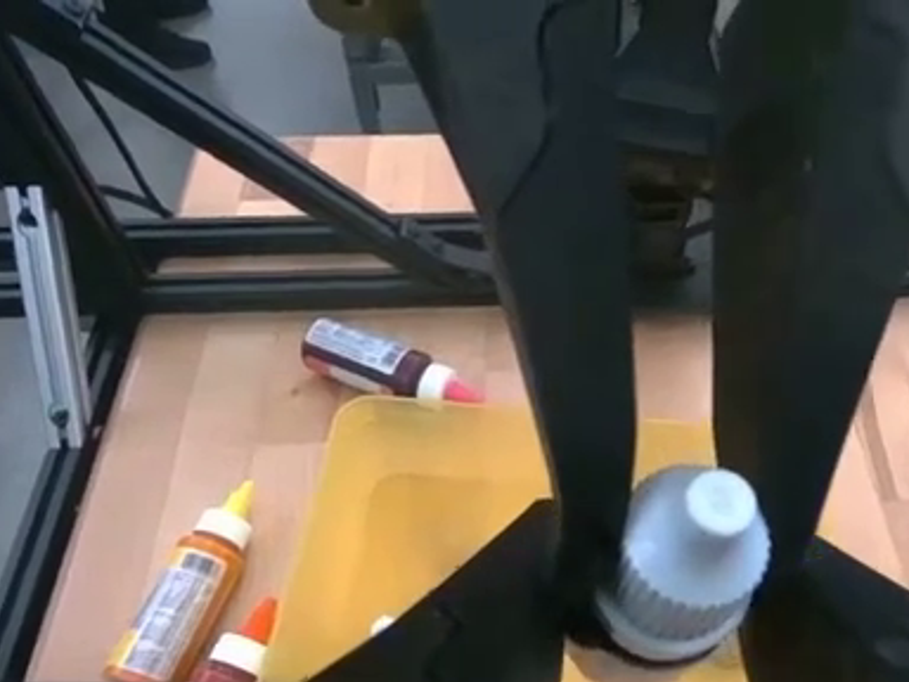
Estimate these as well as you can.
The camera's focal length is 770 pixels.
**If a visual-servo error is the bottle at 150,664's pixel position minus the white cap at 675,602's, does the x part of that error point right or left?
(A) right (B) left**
(B)

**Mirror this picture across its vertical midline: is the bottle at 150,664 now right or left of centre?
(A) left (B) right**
(B)

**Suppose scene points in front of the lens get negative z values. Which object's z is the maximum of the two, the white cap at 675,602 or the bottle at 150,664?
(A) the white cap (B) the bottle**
(A)

